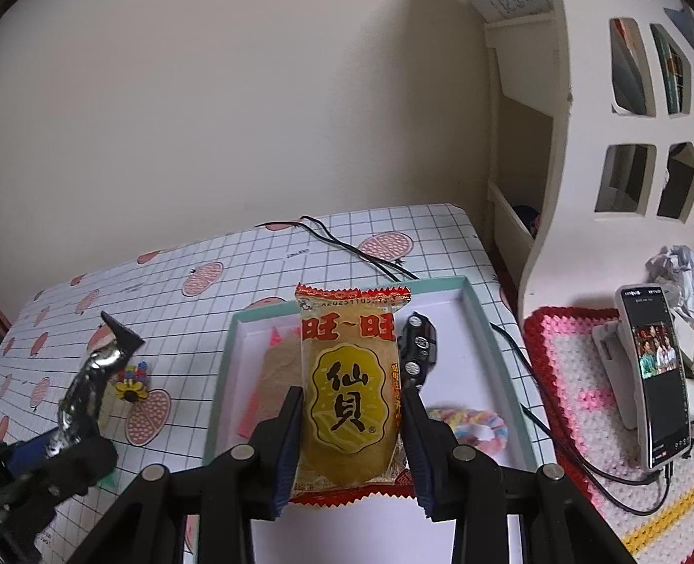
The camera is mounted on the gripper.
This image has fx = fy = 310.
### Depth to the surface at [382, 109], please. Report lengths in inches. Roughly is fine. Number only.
16

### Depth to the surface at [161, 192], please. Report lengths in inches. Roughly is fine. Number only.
20

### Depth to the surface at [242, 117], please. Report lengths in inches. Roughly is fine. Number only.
17

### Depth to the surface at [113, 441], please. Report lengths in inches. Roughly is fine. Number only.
9

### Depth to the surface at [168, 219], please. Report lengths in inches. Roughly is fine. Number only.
22

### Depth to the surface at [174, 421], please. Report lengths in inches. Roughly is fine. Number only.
9

